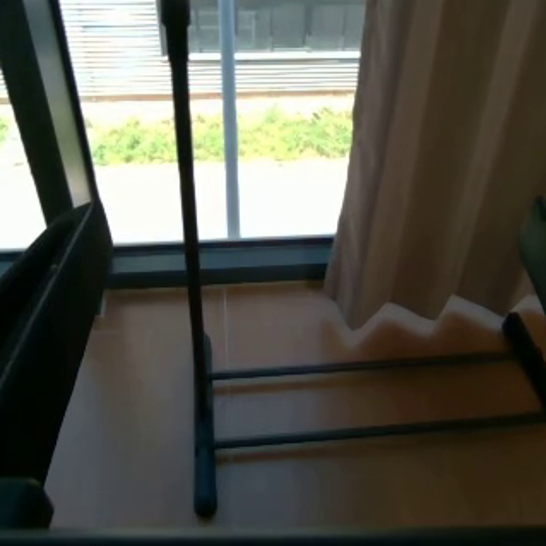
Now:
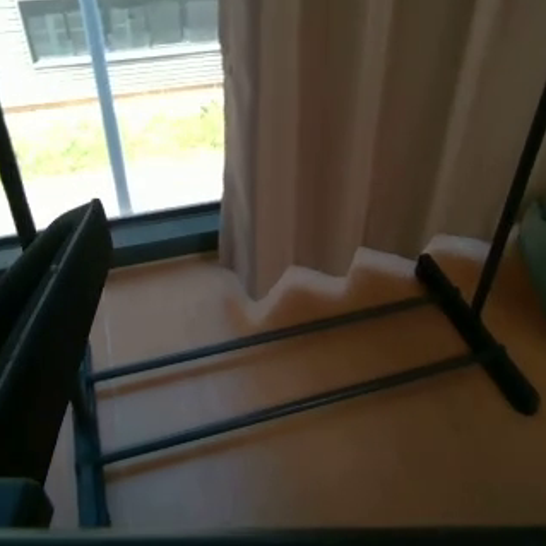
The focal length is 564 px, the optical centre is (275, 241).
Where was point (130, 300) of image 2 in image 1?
[246, 314]
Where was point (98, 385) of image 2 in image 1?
[215, 383]
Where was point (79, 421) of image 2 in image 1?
[200, 411]
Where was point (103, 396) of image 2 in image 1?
[219, 393]
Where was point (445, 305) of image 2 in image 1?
[526, 364]
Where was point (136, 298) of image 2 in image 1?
[250, 312]
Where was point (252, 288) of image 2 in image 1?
[351, 317]
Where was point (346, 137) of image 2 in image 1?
[457, 207]
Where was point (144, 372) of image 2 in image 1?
[253, 378]
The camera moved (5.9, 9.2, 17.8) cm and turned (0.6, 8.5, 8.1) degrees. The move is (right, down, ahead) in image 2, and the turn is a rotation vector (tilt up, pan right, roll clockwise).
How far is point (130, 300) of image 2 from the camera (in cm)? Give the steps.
Same point in image 1: (246, 314)
Lens distortion: small
Corrected for the turn = (246, 314) rotated by (-0.6, -8.5, -8.1) degrees = (172, 331)
Shift in x = 172 − 130 = 42 px
Pixels from centre = 172 − 275 = -103 px
Depth = (focal length × move right − pixels from centre × move ahead) ÷ shift = (564 × 5.9 − (-103) × 17.8) ÷ 42 = (3327.6 − (-1833.4)) ÷ 42 = 5161 ÷ 42 = 122.9 cm
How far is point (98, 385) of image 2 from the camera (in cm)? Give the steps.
Same point in image 1: (215, 383)
Lens distortion: small
Corrected for the turn = (215, 383) rotated by (-0.6, -8.5, -8.1) degrees = (150, 406)
Shift in x = 150 − 98 = 52 px
Pixels from centre = 150 − 275 = -125 px
Depth = (focal length × move right − pixels from centre × move ahead) ÷ shift = (564 × 5.9 − (-125) × 17.8) ÷ 52 = (3327.6 − (-2225)) ÷ 52 = 5552.6 ÷ 52 = 106.8 cm
